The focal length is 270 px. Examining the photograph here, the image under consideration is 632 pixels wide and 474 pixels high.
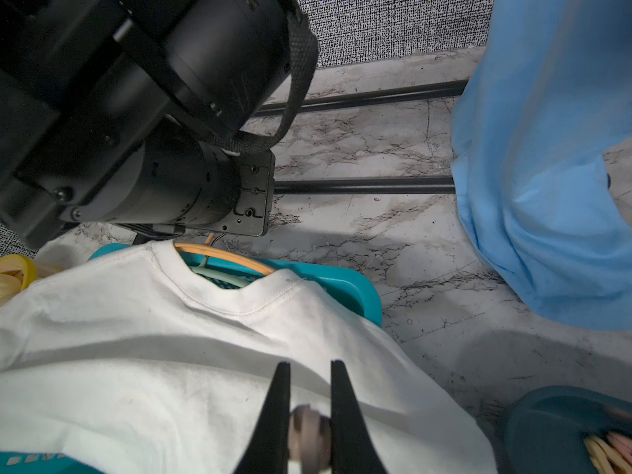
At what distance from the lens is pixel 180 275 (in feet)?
0.85

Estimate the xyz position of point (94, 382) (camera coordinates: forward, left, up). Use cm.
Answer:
(20.6, 17.3, -10.7)

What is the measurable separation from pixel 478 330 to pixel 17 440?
0.43m

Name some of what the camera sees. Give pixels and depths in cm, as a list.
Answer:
- grey clothespin (307,435): 7.2 cm

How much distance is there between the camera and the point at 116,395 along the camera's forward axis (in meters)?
0.20

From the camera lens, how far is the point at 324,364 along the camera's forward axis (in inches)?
7.81

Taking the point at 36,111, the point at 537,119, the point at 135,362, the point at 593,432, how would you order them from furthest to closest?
the point at 593,432, the point at 135,362, the point at 537,119, the point at 36,111

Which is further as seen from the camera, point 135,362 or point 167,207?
point 135,362

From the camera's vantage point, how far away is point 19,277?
45.0 cm

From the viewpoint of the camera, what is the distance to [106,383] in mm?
204

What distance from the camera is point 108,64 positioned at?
8.6 cm

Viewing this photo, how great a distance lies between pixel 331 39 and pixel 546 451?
1.938 ft

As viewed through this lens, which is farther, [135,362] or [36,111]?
[135,362]

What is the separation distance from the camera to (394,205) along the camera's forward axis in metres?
0.37

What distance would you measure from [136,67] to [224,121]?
0.104ft

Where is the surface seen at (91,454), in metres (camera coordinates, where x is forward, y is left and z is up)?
(0.220, 0.187, -0.169)

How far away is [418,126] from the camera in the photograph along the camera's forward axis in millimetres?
422

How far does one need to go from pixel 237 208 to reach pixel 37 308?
25.2 cm
